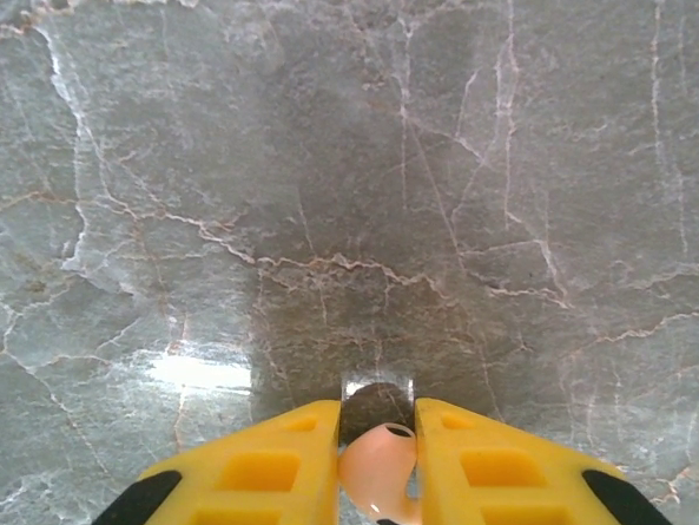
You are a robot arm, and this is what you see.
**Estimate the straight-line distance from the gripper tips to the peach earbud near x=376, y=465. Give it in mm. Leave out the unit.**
12

